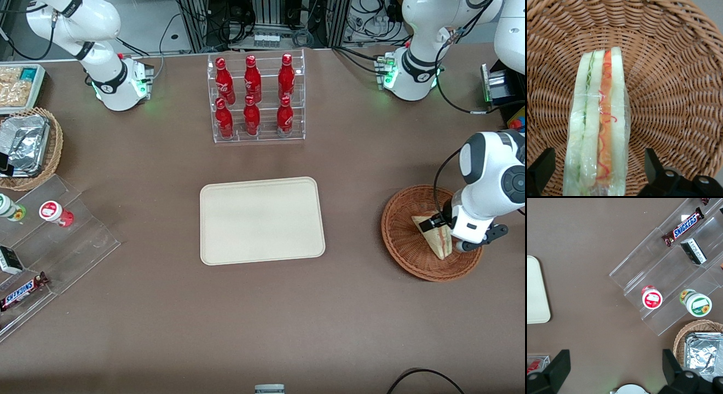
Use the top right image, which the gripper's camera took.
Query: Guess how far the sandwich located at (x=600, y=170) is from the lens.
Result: about 12.2 centimetres
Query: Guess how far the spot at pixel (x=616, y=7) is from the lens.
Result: about 17.2 centimetres
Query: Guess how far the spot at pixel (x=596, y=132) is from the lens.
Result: about 13.4 centimetres
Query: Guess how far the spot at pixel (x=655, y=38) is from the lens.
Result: about 20.2 centimetres
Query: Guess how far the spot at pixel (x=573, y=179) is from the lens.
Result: about 11.9 centimetres
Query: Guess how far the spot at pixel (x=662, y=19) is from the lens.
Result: about 17.4 centimetres
